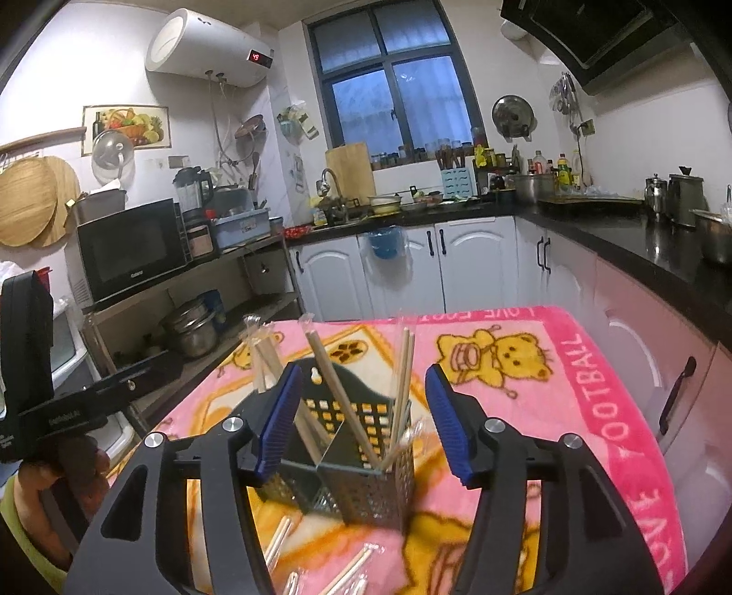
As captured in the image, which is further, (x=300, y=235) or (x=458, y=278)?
(x=300, y=235)

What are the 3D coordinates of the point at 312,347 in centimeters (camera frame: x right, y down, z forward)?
(-4.4, 4.1, 23.9)

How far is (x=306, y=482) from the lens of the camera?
22.6 centimetres

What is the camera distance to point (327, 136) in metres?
1.847

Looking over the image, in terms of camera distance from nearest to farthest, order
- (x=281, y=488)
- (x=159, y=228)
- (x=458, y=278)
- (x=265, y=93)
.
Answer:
(x=281, y=488) → (x=159, y=228) → (x=458, y=278) → (x=265, y=93)

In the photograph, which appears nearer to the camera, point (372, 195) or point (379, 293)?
point (379, 293)

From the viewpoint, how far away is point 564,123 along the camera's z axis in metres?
1.134

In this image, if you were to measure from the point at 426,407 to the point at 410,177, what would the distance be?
1.724m

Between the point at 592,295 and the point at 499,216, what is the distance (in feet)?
2.735

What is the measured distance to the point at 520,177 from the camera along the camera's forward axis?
1143 mm

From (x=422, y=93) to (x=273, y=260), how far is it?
1.610 meters

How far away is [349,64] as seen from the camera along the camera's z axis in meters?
1.654

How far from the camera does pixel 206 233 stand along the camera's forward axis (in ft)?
3.445

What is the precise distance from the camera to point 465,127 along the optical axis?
1.628 meters

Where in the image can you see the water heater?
[206, 51]

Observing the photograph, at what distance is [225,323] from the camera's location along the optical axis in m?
1.331

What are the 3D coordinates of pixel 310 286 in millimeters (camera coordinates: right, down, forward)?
(-316, -85, 1661)

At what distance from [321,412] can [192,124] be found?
183.7cm
